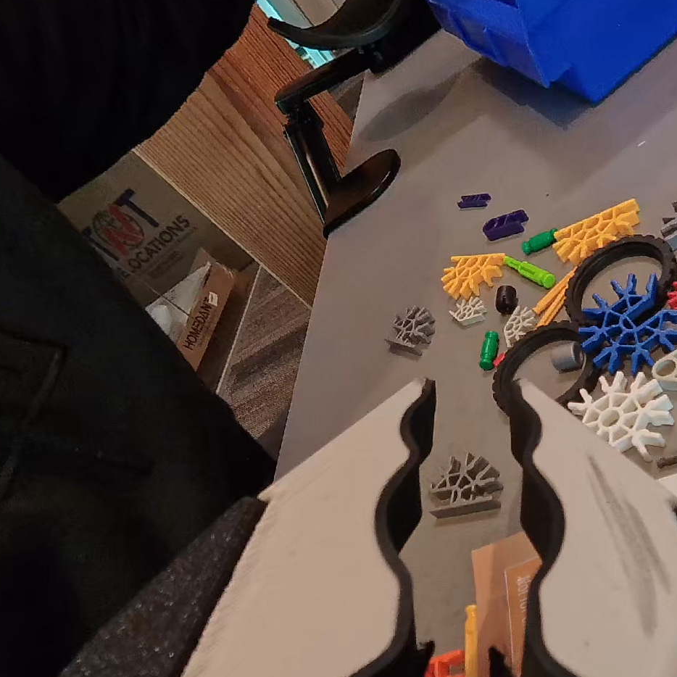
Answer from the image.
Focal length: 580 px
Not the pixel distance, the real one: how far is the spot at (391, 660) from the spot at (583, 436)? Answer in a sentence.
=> The estimated distance from the spot at (583, 436) to the spot at (391, 660) is 60 mm.
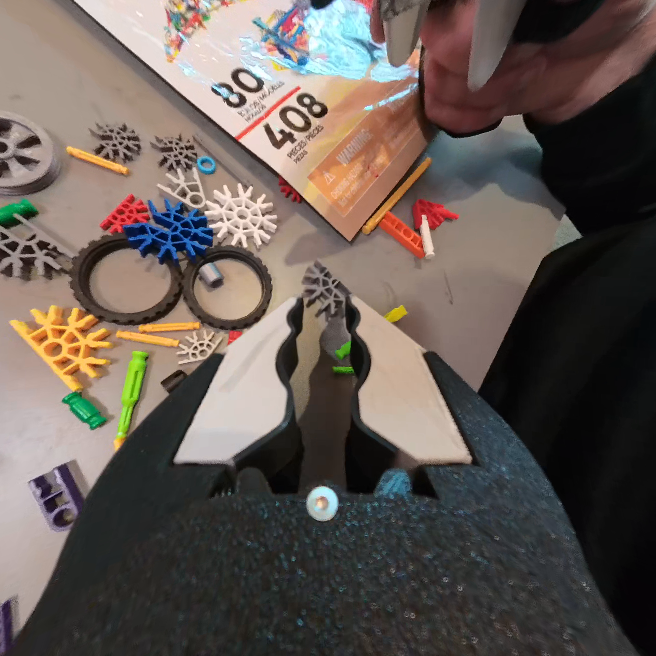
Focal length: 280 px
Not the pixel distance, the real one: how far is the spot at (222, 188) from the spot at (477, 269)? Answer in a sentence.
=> The estimated distance from the spot at (477, 269) to the spot at (222, 188) is 181 mm.
